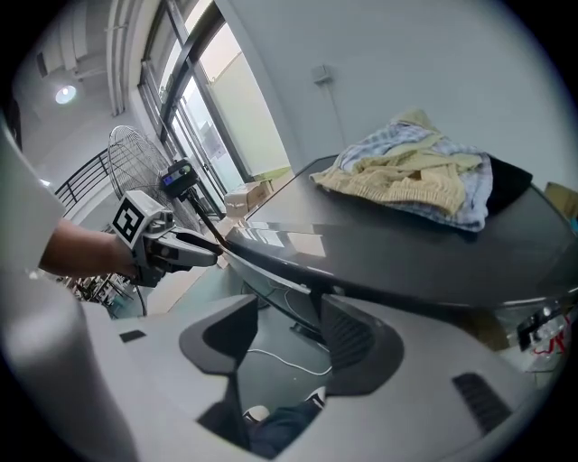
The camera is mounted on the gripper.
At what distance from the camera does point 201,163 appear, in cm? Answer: 200.6 cm or so.
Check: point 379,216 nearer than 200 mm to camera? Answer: Yep.
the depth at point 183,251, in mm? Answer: That's 183 mm.
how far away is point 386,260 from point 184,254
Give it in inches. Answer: About 10.4 in, straight-line.
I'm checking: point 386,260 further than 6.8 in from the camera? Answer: Nope.
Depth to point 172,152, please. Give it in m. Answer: I'd estimate 2.609 m.
